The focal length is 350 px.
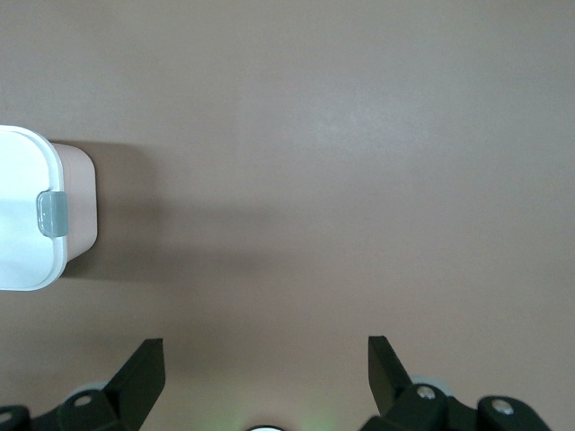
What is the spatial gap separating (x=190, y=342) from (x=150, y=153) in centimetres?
37.0

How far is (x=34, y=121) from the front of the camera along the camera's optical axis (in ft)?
2.03

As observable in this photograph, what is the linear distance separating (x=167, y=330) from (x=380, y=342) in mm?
630

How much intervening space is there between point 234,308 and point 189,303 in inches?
3.43

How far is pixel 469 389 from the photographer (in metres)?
0.68

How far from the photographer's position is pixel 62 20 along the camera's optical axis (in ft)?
1.94

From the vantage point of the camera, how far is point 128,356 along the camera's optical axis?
0.69 meters

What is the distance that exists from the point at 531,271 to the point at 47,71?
94.4cm

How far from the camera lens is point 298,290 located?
2.156 ft

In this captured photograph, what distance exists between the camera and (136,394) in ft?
0.41

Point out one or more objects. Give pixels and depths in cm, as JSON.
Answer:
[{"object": "pink tub wall", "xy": [79, 211], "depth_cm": 55.6}]

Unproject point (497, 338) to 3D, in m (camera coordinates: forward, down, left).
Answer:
(0.660, 0.232, -0.397)

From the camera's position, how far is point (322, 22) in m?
0.58

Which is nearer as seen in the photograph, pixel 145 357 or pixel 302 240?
pixel 145 357

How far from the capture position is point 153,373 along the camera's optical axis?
0.15m

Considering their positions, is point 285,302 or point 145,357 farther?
point 285,302

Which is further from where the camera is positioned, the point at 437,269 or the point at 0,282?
the point at 437,269

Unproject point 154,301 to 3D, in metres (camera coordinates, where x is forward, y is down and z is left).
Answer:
(0.669, 0.163, 0.262)
